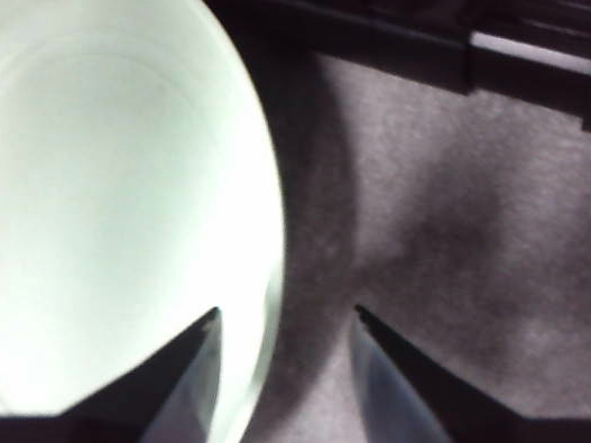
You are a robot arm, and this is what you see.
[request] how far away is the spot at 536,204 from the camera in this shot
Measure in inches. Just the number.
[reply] 5.1
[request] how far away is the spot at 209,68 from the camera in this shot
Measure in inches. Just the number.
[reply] 6.0
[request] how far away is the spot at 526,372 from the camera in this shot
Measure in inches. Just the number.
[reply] 5.1
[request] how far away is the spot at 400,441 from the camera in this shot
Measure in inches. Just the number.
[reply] 3.7
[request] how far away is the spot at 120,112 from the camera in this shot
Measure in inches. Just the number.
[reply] 7.3
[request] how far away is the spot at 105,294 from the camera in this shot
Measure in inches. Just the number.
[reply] 7.4
